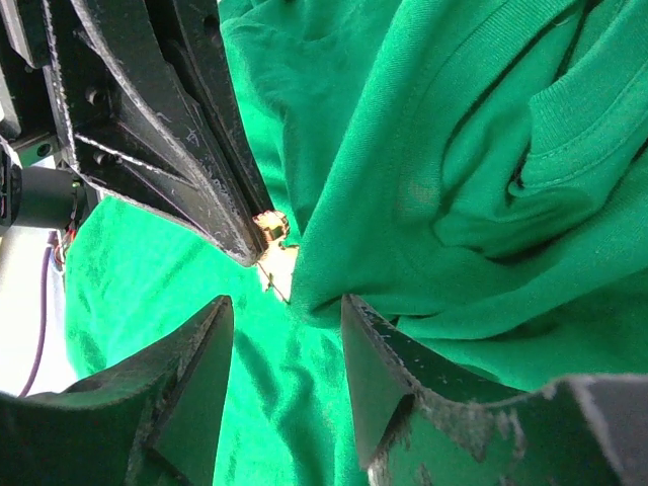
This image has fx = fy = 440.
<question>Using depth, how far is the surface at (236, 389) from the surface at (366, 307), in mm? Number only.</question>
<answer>163</answer>
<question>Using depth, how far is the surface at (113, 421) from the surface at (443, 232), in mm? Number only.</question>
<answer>141</answer>
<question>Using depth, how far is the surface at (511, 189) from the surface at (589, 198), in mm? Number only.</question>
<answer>23</answer>
